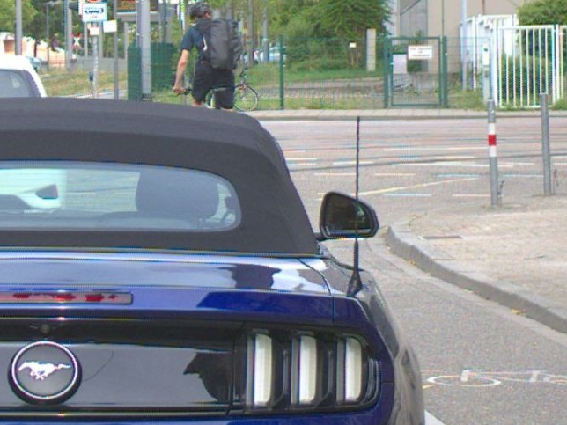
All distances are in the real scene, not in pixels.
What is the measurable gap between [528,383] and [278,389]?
7.87 metres

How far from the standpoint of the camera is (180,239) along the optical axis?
7.25 m

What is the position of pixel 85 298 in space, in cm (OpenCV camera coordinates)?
(-43, 19, 665)

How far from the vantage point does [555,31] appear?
245 feet

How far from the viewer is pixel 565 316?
58.2 feet

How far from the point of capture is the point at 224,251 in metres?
7.25

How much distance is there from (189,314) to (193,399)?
27 cm

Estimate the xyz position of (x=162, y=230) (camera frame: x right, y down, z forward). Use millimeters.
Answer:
(-288, 44, 7202)

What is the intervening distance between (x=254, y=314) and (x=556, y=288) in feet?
40.8

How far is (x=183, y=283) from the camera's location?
7.08m

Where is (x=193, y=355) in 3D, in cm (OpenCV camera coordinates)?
(-20, 31, 660)

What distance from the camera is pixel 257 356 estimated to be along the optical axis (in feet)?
21.9

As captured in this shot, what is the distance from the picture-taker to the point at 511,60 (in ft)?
234

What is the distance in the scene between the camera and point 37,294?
22.6 feet

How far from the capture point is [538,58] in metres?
71.8

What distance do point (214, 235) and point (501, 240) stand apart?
15.2 metres
